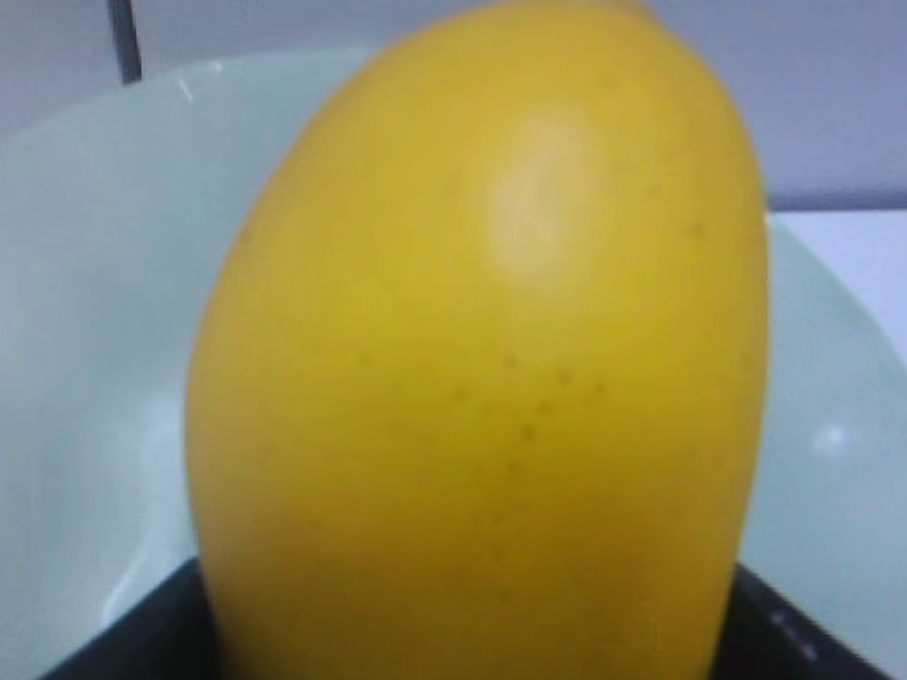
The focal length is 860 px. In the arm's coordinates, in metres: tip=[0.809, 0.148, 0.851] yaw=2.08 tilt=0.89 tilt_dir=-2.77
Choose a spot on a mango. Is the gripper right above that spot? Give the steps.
Mango: pixel (474, 422)
Going straight down, the gripper lands at: (456, 614)
Error right in the image ~ -0.009 m (measured in the arm's xy plane; from this camera angle, the point appears right of the landing spot)
Error up in the image ~ 0.003 m
Image right, in the arm's axes = (cos(yaw), sin(yaw)) = (cos(2.08), sin(2.08)) = (-0.487, 0.873)
Image up, in the arm's axes = (-sin(yaw), cos(yaw)) = (-0.873, -0.487)
Move = error right * image right + error up * image up = -0.009 * (-0.487, 0.873) + 0.003 * (-0.873, -0.487) = (0.002, -0.009) m
Goal = tip + move = (0.809, 0.148) + (0.002, -0.009) = (0.811, 0.139) m
Length of the move = sqrt(0.002**2 + (-0.009)**2) = 0.009 m
Lined up (within 0.02 m)? 0.009 < 0.02, so yes
